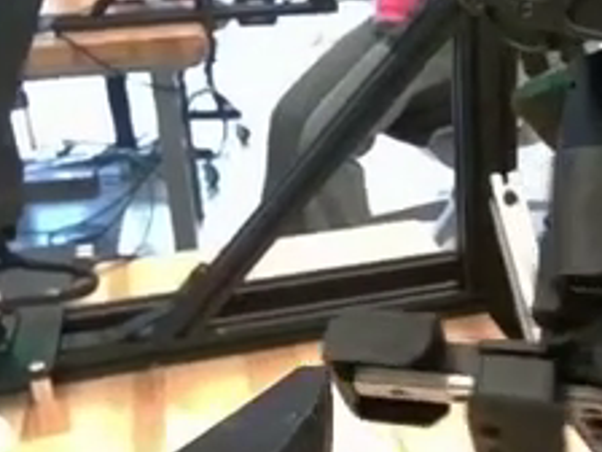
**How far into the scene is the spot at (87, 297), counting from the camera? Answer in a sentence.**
From where the picture was taken, the spot at (87, 297) is about 0.673 metres away.

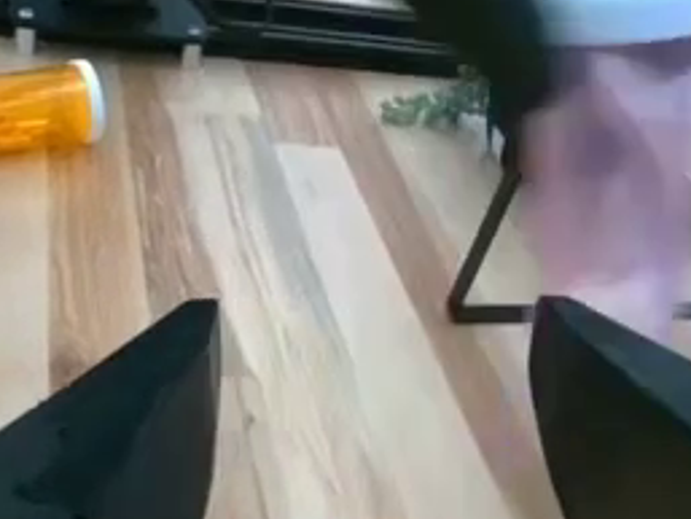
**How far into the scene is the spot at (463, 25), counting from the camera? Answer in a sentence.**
From where the picture was taken, the spot at (463, 25) is about 0.126 metres away.

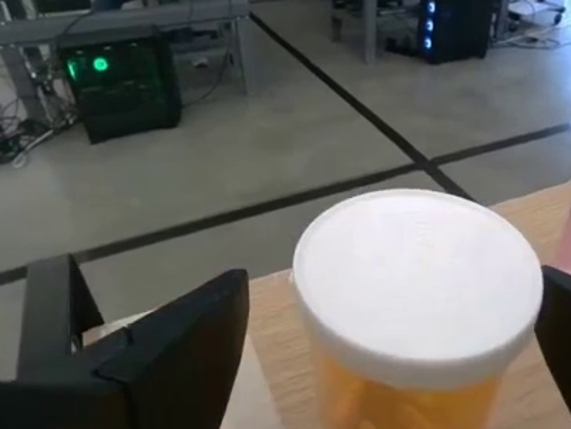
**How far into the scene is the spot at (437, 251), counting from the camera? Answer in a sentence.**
From where the picture was taken, the spot at (437, 251) is about 0.083 metres away.

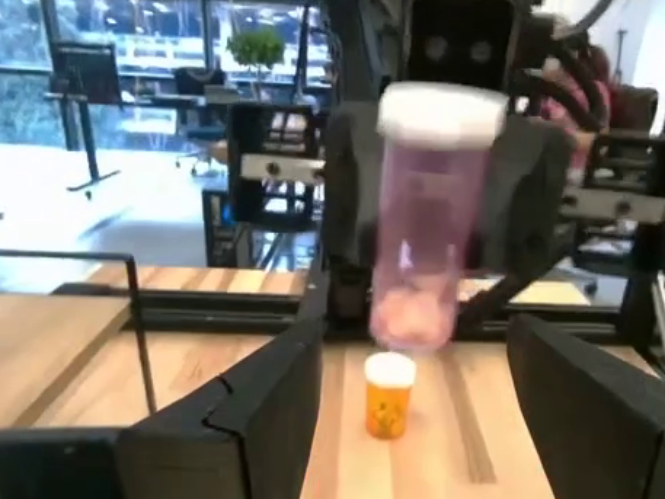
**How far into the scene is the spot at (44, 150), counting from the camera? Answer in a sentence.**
From where the picture was taken, the spot at (44, 150) is about 4.312 metres away.

